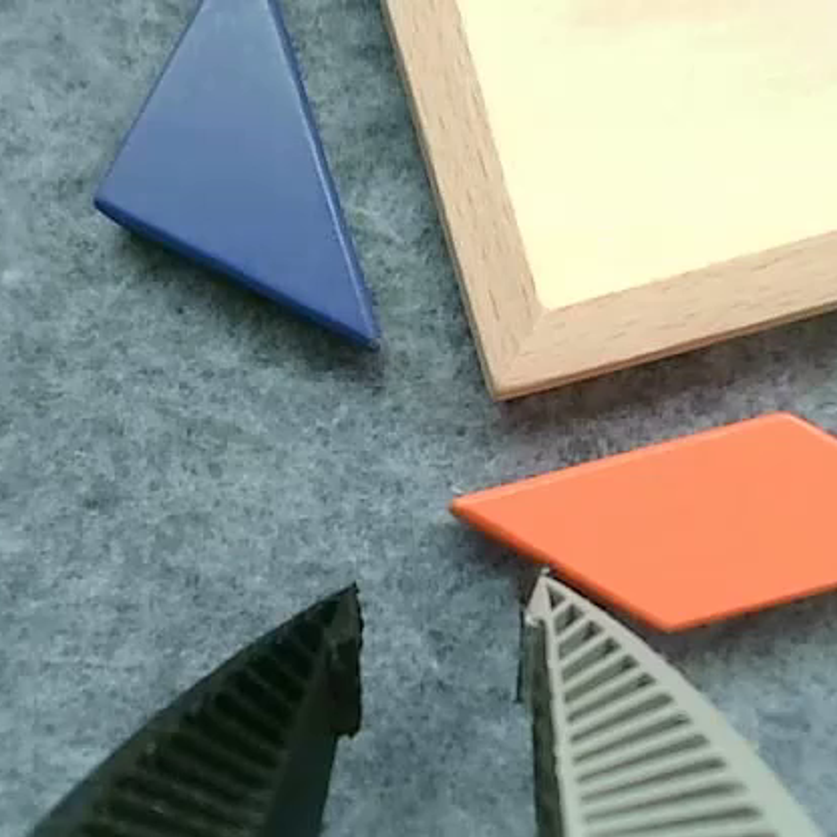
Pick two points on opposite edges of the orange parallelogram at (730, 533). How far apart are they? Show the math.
Physical size ~ 2.5 cm
Edges: (704, 434), (751, 611)
Apparent size = sqrt((751 - 704)**2 + (611 - 434)**2) = 183 px
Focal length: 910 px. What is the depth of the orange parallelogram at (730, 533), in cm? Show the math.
Distance = focal length * physical size / apparent size = 910 * 2.5 / 183 = 12.4 cm
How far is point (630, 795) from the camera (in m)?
0.085
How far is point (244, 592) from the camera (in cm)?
13.5
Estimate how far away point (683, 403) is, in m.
0.134
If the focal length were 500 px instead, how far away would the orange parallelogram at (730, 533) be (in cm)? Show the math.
Distance = focal length * physical size / apparent size = 500 * 2.5 / 183 = 6.8 cm
